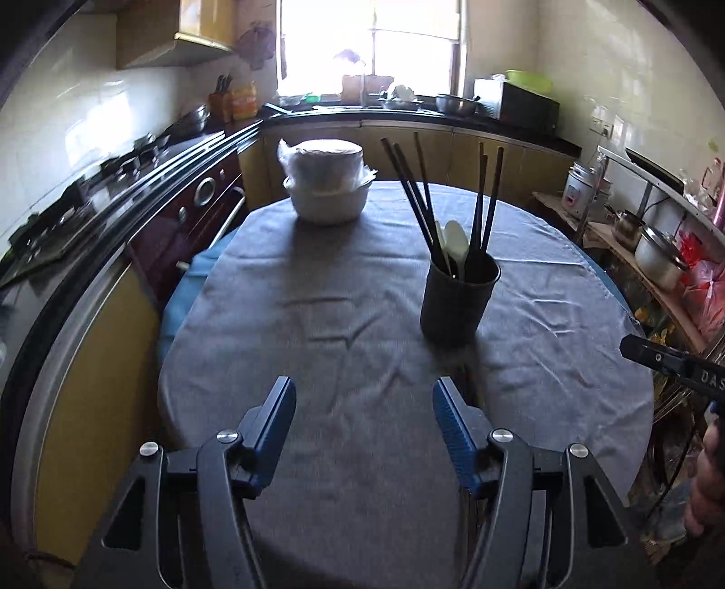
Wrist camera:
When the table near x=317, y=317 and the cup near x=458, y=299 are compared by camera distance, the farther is the table.
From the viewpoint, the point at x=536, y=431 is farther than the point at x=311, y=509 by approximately 4.4 cm.
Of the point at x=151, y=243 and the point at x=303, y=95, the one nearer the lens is the point at x=151, y=243.
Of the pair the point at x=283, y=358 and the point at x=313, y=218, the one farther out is the point at x=313, y=218.
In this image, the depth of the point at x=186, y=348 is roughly 31.8 cm.
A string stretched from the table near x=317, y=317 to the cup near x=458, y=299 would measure 18.1 cm.
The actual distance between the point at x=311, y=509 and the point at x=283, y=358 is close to 17.5 cm.
